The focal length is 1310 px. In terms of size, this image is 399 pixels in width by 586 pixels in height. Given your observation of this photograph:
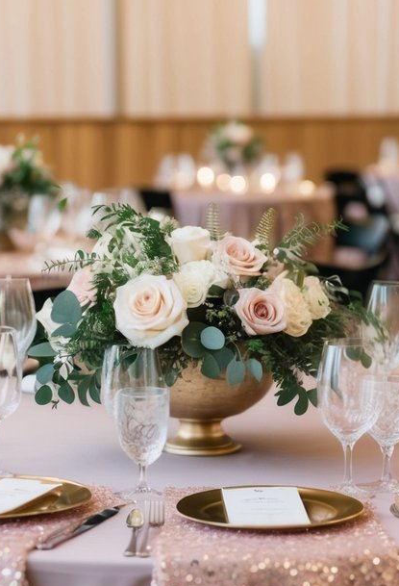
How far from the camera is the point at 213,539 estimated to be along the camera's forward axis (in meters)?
1.61

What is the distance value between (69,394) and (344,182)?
890 centimetres

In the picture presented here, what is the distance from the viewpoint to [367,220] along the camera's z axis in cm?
871

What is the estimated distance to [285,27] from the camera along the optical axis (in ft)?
43.1

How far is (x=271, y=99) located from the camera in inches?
519

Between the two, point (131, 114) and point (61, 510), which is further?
point (131, 114)

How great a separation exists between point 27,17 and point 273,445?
33.4 feet

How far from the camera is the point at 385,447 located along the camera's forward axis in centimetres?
190

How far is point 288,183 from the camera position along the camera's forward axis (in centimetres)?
906

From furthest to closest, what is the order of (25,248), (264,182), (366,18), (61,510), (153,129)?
(366,18) > (153,129) > (264,182) > (25,248) > (61,510)

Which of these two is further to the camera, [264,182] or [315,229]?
[264,182]

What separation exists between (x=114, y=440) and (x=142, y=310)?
16.2 inches

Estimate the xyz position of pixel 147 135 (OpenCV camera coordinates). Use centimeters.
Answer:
(-45, -135, 1135)

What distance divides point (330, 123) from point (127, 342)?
11.2 metres

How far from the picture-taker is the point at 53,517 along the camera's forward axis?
5.66ft

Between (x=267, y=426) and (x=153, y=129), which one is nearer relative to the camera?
(x=267, y=426)

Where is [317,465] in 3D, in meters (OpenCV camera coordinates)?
(0.19, 0.27, 2.06)

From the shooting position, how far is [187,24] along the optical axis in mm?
12690

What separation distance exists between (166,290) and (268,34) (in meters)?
11.4

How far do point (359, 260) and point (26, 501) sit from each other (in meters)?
6.58

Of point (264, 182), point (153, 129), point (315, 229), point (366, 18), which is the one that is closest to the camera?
point (315, 229)

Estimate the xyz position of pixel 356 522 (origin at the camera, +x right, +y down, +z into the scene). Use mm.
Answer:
(205, 300, 1697)

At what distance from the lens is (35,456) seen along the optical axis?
83.2 inches
